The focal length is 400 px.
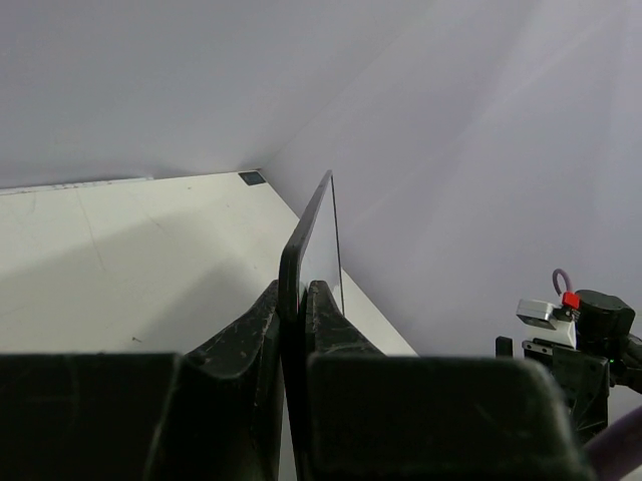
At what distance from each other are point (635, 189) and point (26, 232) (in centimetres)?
98.5

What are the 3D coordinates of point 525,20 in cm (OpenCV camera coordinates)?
(40.9, -43.3, 75.2)

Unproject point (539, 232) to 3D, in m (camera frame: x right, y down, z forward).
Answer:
(0.483, -0.024, 0.837)

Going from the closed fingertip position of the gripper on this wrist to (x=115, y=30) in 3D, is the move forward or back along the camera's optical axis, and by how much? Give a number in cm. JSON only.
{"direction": "forward", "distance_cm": 13.7}

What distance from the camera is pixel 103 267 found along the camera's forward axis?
36.8 cm

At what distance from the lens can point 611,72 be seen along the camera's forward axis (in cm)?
73.5

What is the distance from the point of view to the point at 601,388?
46.4 centimetres

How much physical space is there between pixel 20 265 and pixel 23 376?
340 mm

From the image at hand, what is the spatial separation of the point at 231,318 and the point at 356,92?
0.607 m

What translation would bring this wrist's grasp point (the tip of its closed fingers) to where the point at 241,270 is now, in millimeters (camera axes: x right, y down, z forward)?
(-97, 20, 411)

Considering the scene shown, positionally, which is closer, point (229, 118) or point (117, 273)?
point (117, 273)

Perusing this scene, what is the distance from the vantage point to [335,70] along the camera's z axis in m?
0.718

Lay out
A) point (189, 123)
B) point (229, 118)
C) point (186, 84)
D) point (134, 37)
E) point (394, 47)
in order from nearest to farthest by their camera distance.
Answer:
1. point (134, 37)
2. point (186, 84)
3. point (189, 123)
4. point (229, 118)
5. point (394, 47)

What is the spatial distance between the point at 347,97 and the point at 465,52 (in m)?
0.255

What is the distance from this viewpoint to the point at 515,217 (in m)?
0.842

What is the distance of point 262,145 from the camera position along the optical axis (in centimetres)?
79.5

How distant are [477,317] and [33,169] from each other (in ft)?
2.893

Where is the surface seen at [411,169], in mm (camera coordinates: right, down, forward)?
(218, -165, 872)

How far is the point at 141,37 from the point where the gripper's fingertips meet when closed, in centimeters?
27.5

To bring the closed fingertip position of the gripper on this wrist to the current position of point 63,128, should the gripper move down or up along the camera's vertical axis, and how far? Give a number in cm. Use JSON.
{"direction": "up", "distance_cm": 11.7}

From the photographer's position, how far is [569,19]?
0.734 m

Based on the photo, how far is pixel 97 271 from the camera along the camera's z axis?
1.181ft

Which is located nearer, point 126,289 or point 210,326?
point 126,289

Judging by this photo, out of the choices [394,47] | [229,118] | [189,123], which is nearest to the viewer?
[189,123]

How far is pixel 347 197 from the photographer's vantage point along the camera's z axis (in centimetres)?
91.8

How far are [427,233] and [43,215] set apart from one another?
741 millimetres
